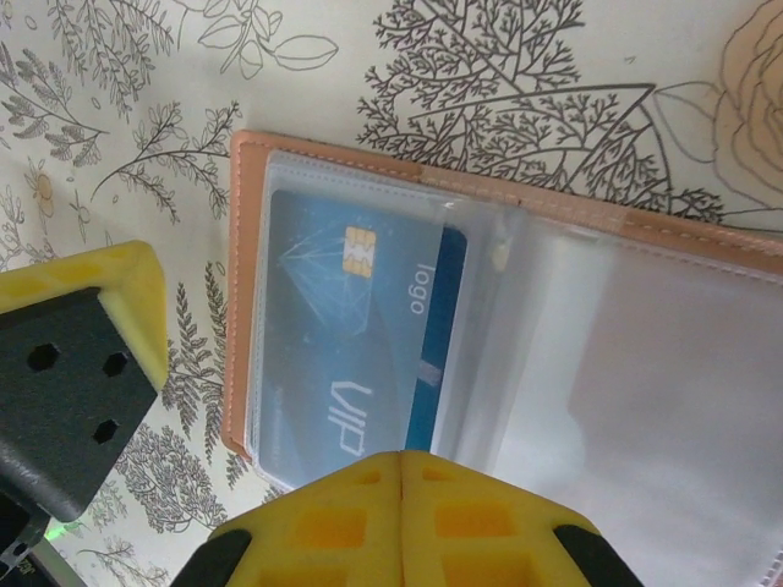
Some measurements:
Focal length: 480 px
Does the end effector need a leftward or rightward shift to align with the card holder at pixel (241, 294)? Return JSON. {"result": "left"}
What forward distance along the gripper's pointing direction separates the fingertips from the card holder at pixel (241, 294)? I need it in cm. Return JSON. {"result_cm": 6.5}
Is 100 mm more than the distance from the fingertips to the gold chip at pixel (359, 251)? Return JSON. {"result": true}
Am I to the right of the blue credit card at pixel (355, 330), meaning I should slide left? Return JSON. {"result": true}
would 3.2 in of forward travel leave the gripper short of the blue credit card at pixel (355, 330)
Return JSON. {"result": false}
